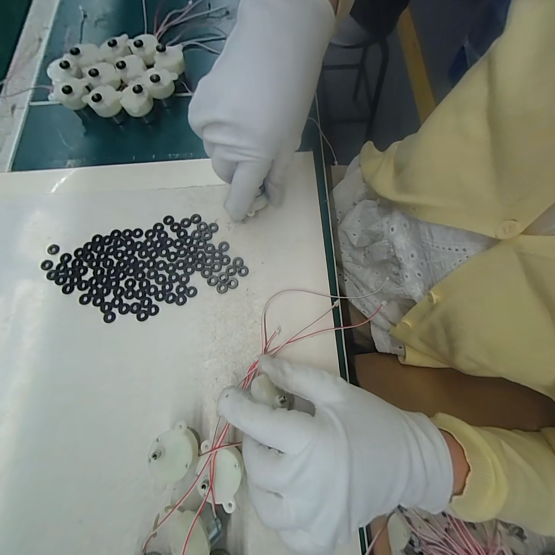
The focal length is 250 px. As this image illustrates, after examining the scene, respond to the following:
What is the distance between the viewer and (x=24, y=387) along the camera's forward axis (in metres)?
0.208

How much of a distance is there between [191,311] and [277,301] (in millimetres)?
80

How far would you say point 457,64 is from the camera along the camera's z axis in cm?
112.5

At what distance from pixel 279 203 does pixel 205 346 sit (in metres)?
0.157

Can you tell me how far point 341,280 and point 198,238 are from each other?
0.224 metres

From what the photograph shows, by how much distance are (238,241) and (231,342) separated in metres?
0.097

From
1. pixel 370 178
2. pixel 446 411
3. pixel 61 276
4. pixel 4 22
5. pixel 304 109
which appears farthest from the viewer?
pixel 4 22

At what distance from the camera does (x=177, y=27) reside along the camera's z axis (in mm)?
320

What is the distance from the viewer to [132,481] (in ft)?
0.628

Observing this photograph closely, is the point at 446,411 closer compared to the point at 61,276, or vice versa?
the point at 61,276

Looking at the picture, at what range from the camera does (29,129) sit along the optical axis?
0.287 metres

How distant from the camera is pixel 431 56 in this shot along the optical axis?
3.581 feet

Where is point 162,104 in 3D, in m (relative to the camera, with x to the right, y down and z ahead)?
(-0.136, -0.204, 0.288)

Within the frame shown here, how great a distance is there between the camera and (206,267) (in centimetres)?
23.7

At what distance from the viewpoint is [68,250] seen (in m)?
0.244

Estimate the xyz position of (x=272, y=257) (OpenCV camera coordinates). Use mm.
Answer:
(-4, -20, 238)

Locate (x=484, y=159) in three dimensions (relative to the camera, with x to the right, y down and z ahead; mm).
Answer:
(143, -81, 170)

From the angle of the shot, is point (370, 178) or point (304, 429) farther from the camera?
point (370, 178)

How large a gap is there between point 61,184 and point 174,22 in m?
0.260

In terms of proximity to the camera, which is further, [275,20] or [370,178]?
[370,178]

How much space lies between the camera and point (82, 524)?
0.604 ft

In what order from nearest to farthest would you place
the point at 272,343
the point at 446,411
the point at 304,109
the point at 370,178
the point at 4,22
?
1. the point at 304,109
2. the point at 272,343
3. the point at 446,411
4. the point at 370,178
5. the point at 4,22

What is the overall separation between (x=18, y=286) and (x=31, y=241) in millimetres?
47
